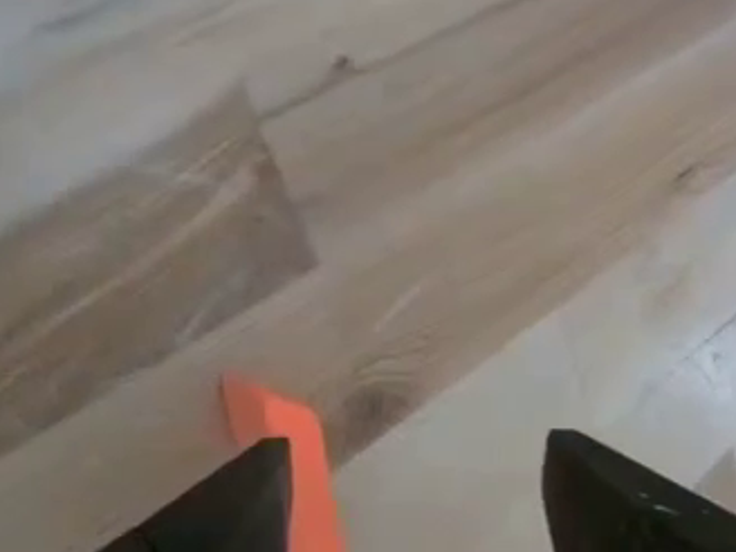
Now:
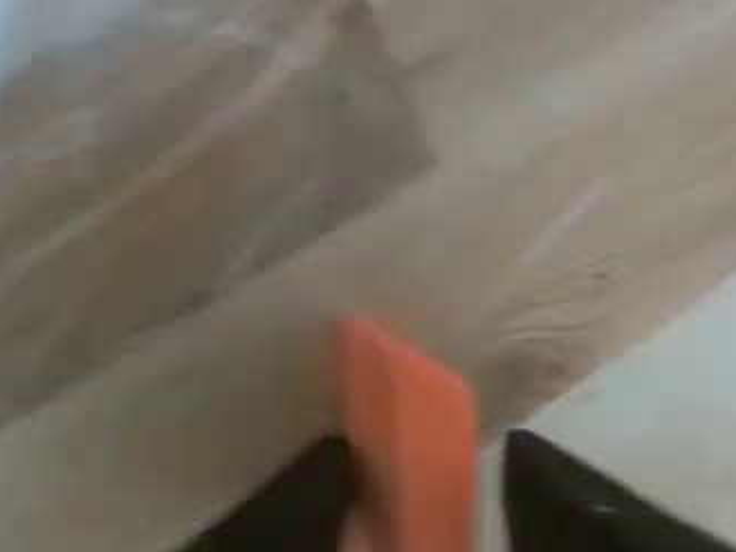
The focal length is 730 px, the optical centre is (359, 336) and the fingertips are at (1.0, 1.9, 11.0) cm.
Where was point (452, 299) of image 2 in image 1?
[329, 353]
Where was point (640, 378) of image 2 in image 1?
[457, 406]
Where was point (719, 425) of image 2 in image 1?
[503, 438]
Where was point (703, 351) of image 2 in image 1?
[491, 389]
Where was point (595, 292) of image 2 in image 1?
[424, 349]
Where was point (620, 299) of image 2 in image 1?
[440, 353]
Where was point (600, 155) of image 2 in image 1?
[417, 264]
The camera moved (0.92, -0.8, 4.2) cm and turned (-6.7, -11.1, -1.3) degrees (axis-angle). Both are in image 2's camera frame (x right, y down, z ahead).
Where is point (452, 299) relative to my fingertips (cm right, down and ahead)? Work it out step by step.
Same point in image 1: (329, 353)
Lens distortion: small
With the camera's turn undone = (329, 353) rotated by (6.7, 11.1, 1.3) degrees = (472, 268)
Shift in y = 268 - 299 = -31 px
Pixels from centre = 268 - 336 = -68 px
Depth = (focal length · move down - pixels from centre · move ahead) / shift = (730 · (-0.8) - (-68) · 4.2) / (-31) = (-584 - (-285.6)) / (-31) = -298.4 / (-31) = 9.6 cm
Right of the camera = (x - centre x) · depth / focal length = (452 - 359) · 9.6 / 730 = 1.2 cm
Down from the camera = (y - centre y) · depth / focal length = (299 - 336) · 9.6 / 730 = -0.5 cm
From the fingertips = (right, down, depth) - fingertips = (1.2, -0.5, 9.6) - (1.0, 1.9, 11.0) = (0.2, -2.4, -1.4) cm
If I closed now, would that point be between the fingertips? no
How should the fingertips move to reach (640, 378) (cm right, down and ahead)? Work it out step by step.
Same point in image 1: (457, 406)
Lens distortion: small
With the camera's turn undone = (457, 406) rotated by (6.7, 11.1, 1.3) degrees = (605, 325)
Shift in y = 325 - 378 = -53 px
Pixels from centre = 325 - 336 = -11 px
Depth = (focal length · move down - pixels from centre · move ahead) / shift = (730 · (-0.8) - (-11) · 4.2) / (-53) = (-584 - (-46.2)) / (-53) = -537.8 / (-53) = 10.1 cm
Right of the camera = (x - centre x) · depth / focal length = (640 - 359) · 10.1 / 730 = 3.9 cm
Down from the camera = (y - centre y) · depth / focal length = (378 - 336) · 10.1 / 730 = 0.6 cm
From the fingertips = (right, down, depth) - fingertips = (3.9, 0.6, 10.1) - (1.0, 1.9, 11.0) = (2.9, -1.3, -0.9) cm
If I closed now, would that point be between the fingertips? maybe
